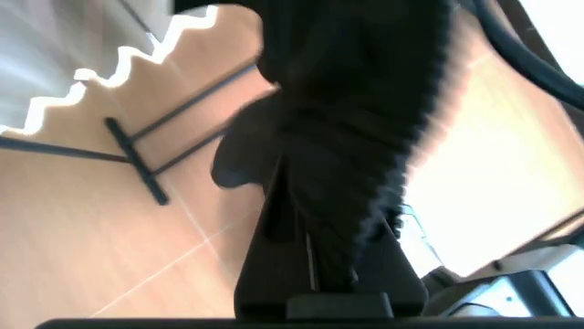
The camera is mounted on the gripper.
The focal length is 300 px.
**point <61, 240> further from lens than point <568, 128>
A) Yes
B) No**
B) No

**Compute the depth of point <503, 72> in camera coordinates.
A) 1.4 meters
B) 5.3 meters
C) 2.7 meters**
A) 1.4 meters

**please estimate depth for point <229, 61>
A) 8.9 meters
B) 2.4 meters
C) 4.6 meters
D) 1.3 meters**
D) 1.3 meters

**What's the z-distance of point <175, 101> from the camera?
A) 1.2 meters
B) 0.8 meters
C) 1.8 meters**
A) 1.2 meters

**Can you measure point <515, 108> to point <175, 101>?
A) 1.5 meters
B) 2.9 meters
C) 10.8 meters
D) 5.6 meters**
A) 1.5 meters

